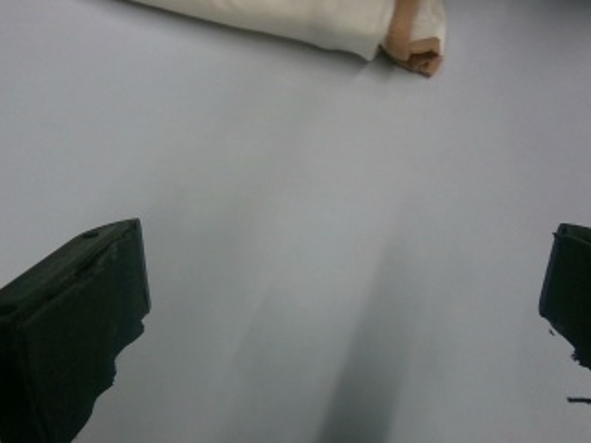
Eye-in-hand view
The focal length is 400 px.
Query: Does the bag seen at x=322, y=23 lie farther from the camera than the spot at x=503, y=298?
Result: Yes
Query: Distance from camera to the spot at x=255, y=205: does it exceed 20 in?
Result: No
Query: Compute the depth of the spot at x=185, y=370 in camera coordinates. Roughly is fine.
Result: 13 cm
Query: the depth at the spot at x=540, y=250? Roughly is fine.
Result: 16 cm
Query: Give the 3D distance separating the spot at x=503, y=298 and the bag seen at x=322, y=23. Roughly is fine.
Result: 15 cm
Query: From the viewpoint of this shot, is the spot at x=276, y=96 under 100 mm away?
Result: No
